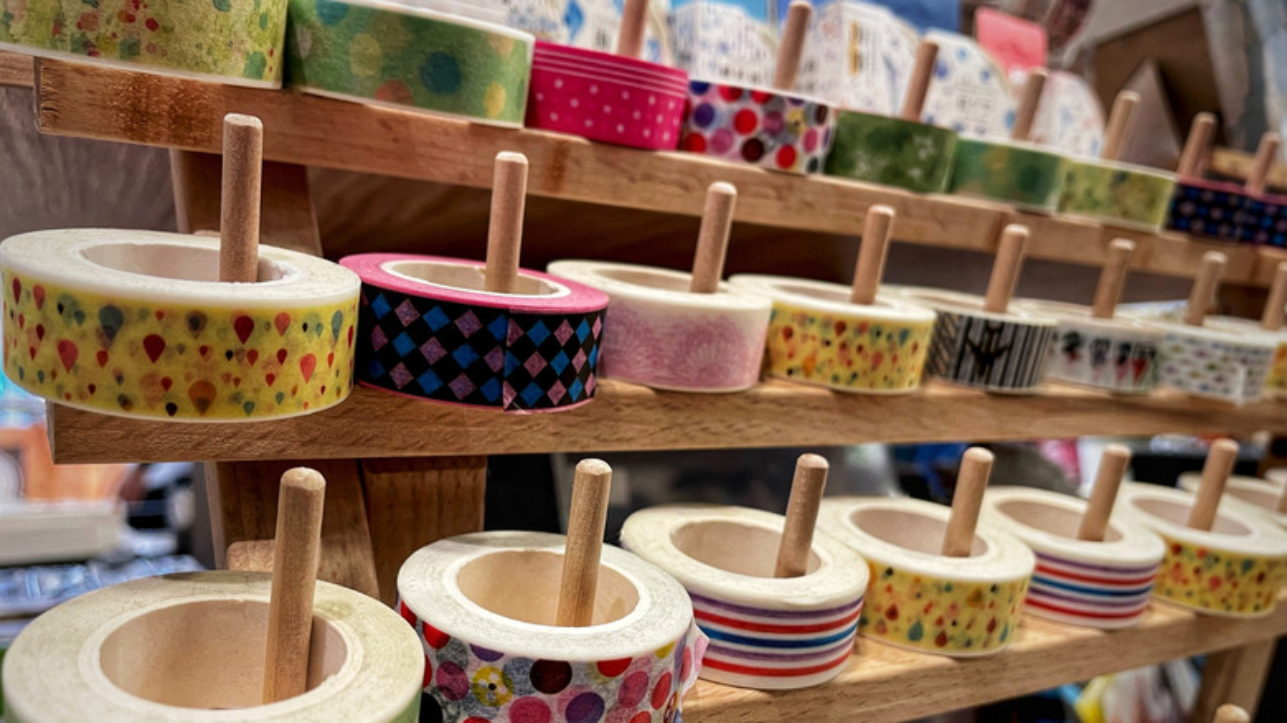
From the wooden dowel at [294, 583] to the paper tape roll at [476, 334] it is 5.9 centimetres.
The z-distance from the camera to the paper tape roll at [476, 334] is 26.5 centimetres.
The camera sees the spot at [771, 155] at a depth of 35.3 centimetres.
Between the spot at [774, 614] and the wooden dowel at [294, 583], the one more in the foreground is the wooden dowel at [294, 583].
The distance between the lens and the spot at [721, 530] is 34.3 centimetres.
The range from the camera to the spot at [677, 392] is 31.5 centimetres.
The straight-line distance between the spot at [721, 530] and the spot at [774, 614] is 5.0 centimetres.
